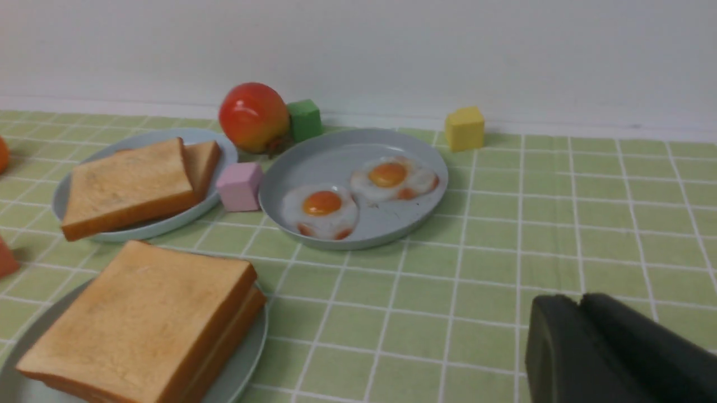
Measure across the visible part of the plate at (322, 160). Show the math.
True size ≈ 18.7 cm
Opposite edges: (260, 203), (448, 176)
Size in the image = sqrt((448 - 260)^2 + (203 - 176)^2) = 190 px
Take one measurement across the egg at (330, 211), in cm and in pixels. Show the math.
True size ≈ 7.4 cm
Opposite edges: (282, 209), (358, 213)
Size in the image = sqrt((358 - 282)^2 + (213 - 209)^2) = 76 px
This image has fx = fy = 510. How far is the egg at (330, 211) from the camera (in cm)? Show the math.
Distance = focal length * true size / size in the image = 510 * 7.4 / 76 = 49.7 cm
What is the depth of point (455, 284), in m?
0.41
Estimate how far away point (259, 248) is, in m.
0.47
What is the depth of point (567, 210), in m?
0.47
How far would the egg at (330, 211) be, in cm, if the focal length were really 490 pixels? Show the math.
Distance = focal length * true size / size in the image = 490 * 7.4 / 76 = 47.7 cm
